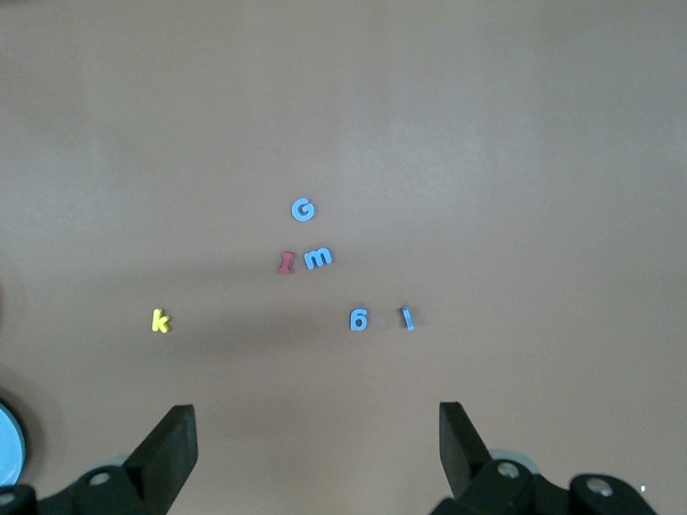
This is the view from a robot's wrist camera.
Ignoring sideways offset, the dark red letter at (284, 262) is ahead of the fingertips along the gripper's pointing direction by 17.4 in.
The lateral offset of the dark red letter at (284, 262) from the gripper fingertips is 2.9 in to the left.
